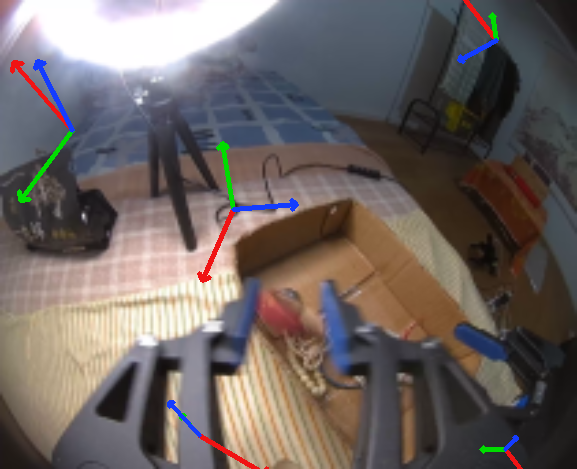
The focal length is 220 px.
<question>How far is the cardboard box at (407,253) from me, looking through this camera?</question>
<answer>224 mm</answer>
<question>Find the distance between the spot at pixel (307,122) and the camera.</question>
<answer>600 mm</answer>
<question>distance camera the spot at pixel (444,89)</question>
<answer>1148 mm</answer>
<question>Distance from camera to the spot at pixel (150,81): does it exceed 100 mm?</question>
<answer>yep</answer>
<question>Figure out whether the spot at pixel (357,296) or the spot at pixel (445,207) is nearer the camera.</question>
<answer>the spot at pixel (357,296)</answer>
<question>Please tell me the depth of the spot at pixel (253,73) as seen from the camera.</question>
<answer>1040 mm</answer>
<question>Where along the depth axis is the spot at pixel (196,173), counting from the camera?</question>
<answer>351 mm</answer>
